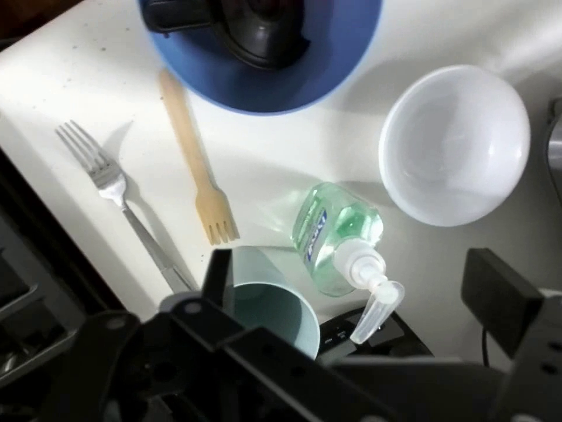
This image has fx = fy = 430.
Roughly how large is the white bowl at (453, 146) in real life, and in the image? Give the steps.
Physical span ≈ 13.7 cm
Edge pixels: (413, 217), (495, 75)
Span in the image = √((495 − 413)² + (217 − 75)²) = 164 px
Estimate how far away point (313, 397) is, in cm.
7.6
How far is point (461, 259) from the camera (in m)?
0.437
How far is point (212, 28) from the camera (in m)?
0.320
